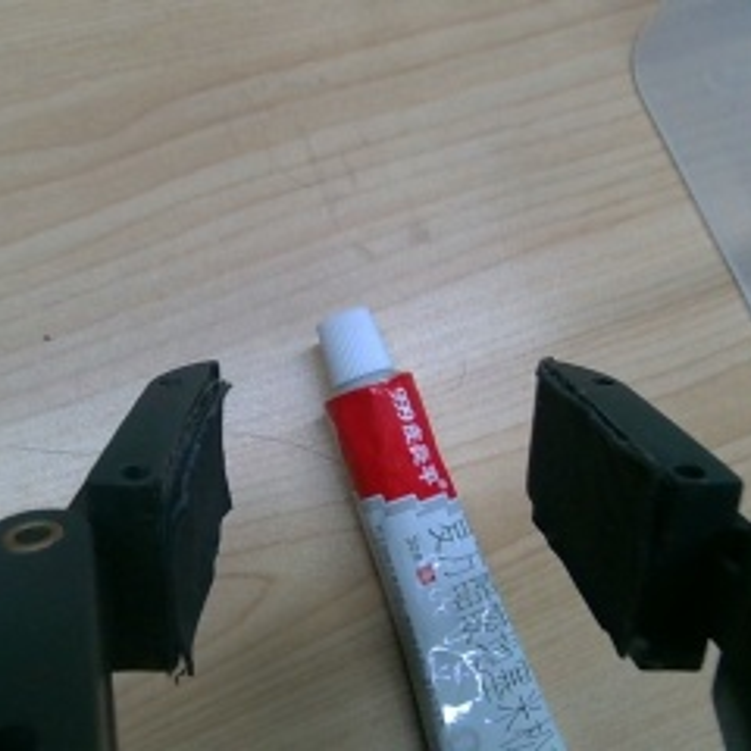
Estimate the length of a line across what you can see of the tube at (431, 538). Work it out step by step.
Actual size ~ 2.2 cm
Edges: (374, 562), (467, 524)
Apparent size = sqrt((467 - 374)**2 + (562 - 524)**2) = 100 px
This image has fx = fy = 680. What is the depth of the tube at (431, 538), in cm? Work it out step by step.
Depth = focal length * actual size / apparent size = 680 * 2.2 / 100 = 15.0 cm
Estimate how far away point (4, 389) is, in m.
0.16
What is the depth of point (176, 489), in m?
0.08
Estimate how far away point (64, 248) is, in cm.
17.2
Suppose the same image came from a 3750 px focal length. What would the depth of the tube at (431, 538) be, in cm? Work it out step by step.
Depth = focal length * actual size / apparent size = 3750 * 2.2 / 100 = 82.5 cm
